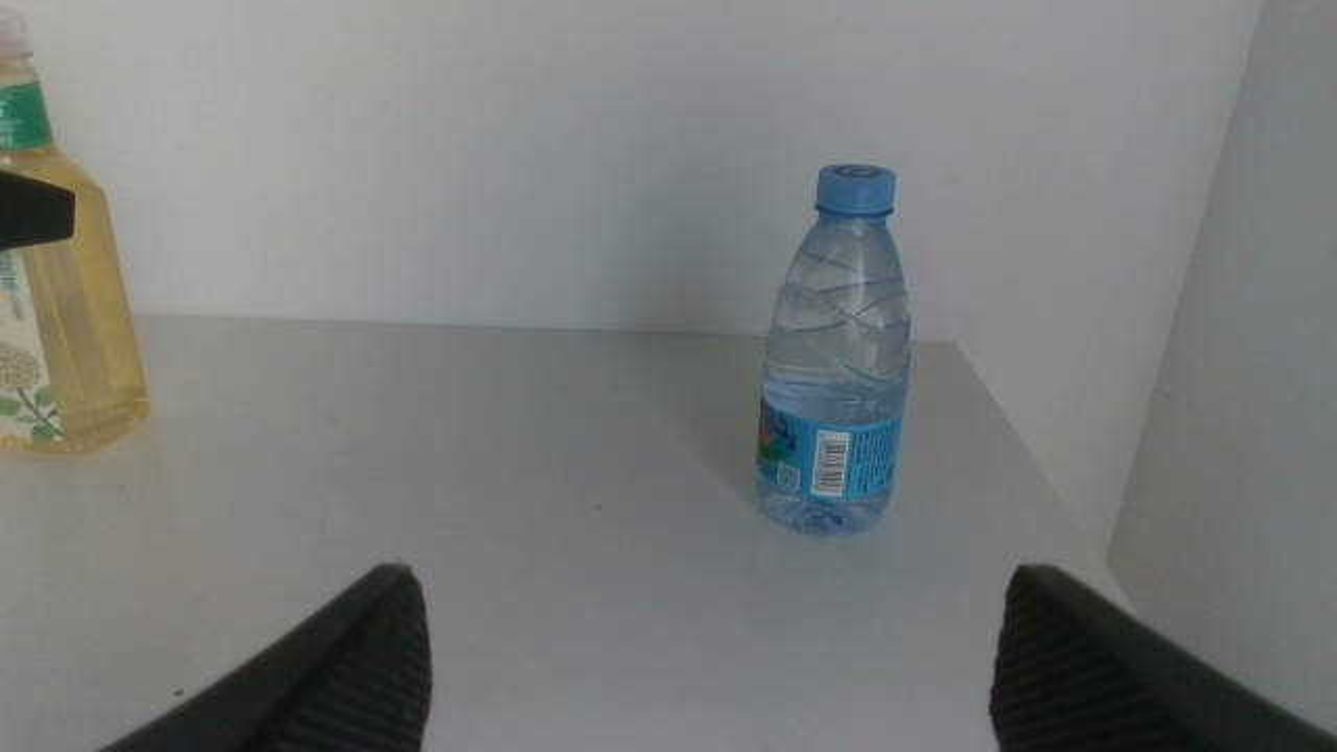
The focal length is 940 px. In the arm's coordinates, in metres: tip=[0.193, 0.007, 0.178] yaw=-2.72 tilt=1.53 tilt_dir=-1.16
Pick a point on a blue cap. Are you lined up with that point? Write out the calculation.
Blue cap: pixel (857, 186)
Where the gripper would land if lowered straight down: below the picture
Offset right in the picture ~ 0.070 m
Offset up in the picture ~ 0.285 m
Picture right, in the arm's axes = (cos(yaw), sin(yaw)) = (cos(-2.72), sin(-2.72)) = (-0.912, -0.409)
Picture up, in the arm's axes = (-sin(yaw), cos(yaw)) = (0.409, -0.912)
Move = offset right * picture right + offset up * picture up = 0.070 * (-0.912, -0.409) + 0.285 * (0.409, -0.912) = (0.053, -0.289) m
New position = tip + move = (0.193, 0.007) + (0.053, -0.289) = (0.246, -0.282) m
Distance to move = sqrt(0.053**2 + (-0.289)**2) = 0.294 m
Lined up (within 0.02 m)? 0.294 >= 0.02, so no
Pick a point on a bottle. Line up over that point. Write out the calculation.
Bottle: pixel (838, 341)
Where the gripper would land if lowered straight down: below the picture
Offset right in the picture ~ 0.069 m
Offset up in the picture ~ 0.281 m
Picture right, in the arm's axes = (cos(yaw), sin(yaw)) = (cos(-2.72), sin(-2.72)) = (-0.912, -0.409)
Picture up, in the arm's axes = (-sin(yaw), cos(yaw)) = (0.409, -0.912)
Move = offset right * picture right + offset up * picture up = 0.069 * (-0.912, -0.409) + 0.281 * (0.409, -0.912) = (0.052, -0.284) m
New position = tip + move = (0.193, 0.007) + (0.052, -0.284) = (0.245, -0.277) m
Distance to move = sqrt(0.052**2 + (-0.284)**2) = 0.289 m
Lined up before moving (within 0.02 m)? 0.289 >= 0.02, so no
